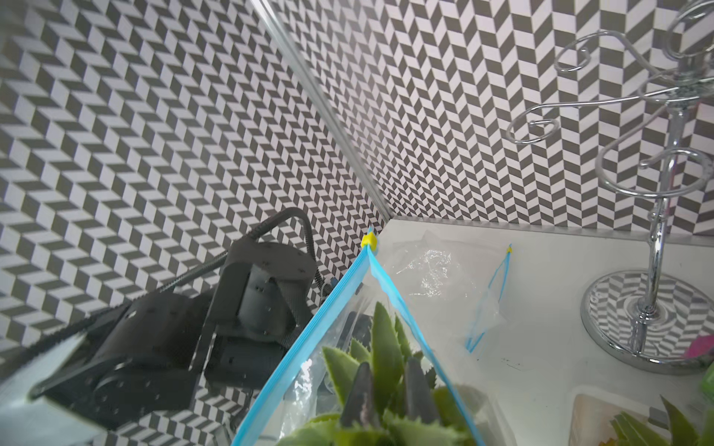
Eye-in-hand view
**What's the depth of pixel (335, 21) in this frame? I need it in inches.**
20.2

**Please tell me whether pixel (592, 307) or pixel (158, 261) is farther from the camera.**
pixel (158, 261)

**Is pixel (508, 74) nearer the camera than pixel (184, 270), or is it the reverse?**
pixel (508, 74)

**Straight-line distance, pixel (592, 307) to pixel (184, 270)? I need it in inches.**
30.3

**Checking: how far is pixel (100, 148) from my camera right now? I need it in inches.**
17.9

